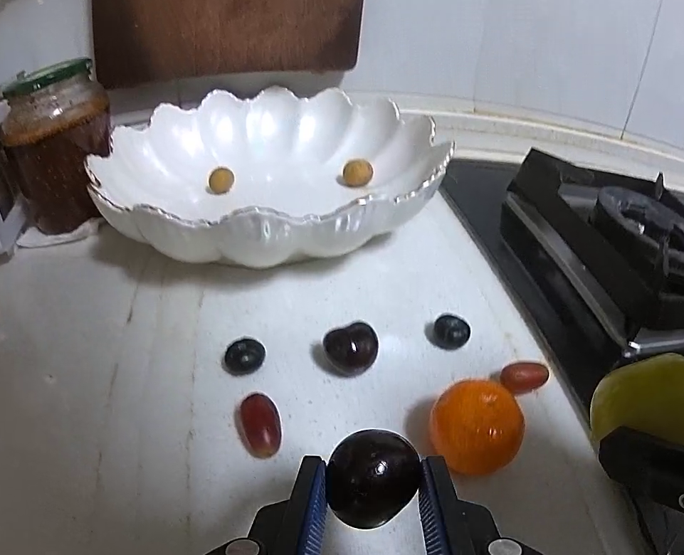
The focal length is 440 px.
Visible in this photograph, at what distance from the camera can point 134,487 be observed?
0.170 meters

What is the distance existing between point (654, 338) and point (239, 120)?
420 millimetres

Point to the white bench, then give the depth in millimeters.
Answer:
(22, 443), 181 millimeters

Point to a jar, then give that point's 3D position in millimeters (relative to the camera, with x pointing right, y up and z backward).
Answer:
(54, 144), at (-229, 117, -286)

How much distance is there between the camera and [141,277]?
0.954ft

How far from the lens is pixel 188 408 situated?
0.682 feet

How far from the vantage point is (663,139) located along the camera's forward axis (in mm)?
537

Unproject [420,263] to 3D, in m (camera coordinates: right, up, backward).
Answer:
(0.056, 0.011, -0.312)

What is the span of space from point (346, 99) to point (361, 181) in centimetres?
11.7

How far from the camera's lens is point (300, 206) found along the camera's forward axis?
13.95 inches

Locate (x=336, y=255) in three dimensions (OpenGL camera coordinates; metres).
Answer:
(-0.004, 0.015, -0.285)

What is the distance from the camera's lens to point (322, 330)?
256 millimetres

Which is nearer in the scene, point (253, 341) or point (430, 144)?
point (253, 341)

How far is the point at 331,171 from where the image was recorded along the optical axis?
406mm

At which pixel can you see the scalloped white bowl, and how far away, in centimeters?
(264, 230), 23.0 centimeters

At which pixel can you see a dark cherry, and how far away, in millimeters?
(351, 349), 219 millimeters

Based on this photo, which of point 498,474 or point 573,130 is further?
point 573,130

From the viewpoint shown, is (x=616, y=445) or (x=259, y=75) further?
(x=259, y=75)

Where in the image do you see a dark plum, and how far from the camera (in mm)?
[374, 479], 104 mm

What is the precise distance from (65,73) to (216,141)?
0.174 m

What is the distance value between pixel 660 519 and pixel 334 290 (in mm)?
237

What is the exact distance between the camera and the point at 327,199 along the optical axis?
1.198 feet
